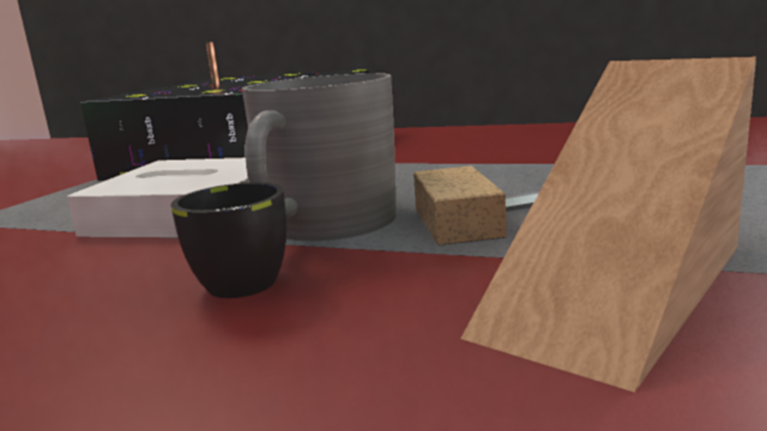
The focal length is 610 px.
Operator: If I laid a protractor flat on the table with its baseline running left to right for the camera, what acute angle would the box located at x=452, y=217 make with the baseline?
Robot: 84 degrees.
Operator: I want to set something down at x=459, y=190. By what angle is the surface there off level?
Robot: 1 degree.
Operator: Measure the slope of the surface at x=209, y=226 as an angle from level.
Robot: 89 degrees.
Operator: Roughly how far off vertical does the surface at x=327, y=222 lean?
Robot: 3 degrees.
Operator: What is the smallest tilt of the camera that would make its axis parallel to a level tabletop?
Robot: 17 degrees.
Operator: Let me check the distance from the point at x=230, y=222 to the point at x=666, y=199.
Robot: 6.8 inches.
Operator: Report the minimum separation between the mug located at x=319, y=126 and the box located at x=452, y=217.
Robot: 0.5 inches.
